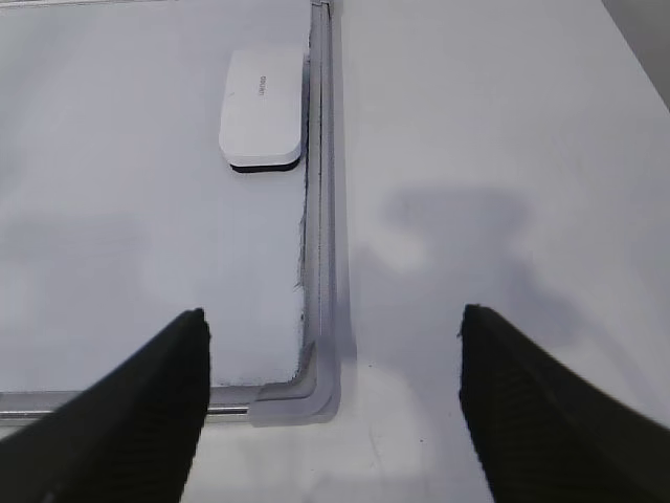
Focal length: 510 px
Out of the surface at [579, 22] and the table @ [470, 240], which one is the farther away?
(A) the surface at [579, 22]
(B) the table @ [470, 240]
A
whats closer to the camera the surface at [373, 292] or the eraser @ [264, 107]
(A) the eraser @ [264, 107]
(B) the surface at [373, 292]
B
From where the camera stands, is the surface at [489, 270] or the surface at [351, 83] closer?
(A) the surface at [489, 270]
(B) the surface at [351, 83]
A
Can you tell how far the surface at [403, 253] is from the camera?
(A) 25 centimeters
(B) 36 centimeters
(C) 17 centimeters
B
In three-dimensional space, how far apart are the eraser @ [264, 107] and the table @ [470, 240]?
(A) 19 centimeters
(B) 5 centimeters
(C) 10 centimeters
A
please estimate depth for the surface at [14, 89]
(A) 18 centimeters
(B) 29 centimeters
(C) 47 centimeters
C
